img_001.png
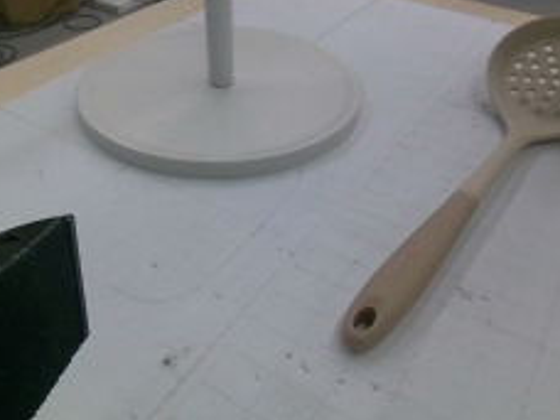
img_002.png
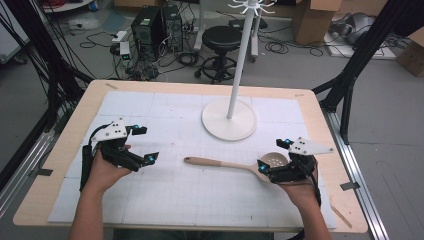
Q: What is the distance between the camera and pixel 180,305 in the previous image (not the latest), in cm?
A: 25 cm
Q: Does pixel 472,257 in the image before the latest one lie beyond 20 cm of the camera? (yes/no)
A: Yes
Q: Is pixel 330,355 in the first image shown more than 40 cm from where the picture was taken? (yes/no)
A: No
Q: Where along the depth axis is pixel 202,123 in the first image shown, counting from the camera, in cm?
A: 36 cm
